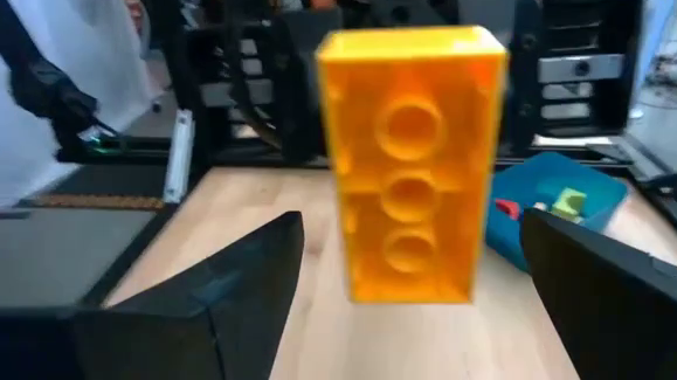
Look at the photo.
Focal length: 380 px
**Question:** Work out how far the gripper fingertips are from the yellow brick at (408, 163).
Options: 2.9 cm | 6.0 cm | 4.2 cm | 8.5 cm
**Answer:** 4.2 cm

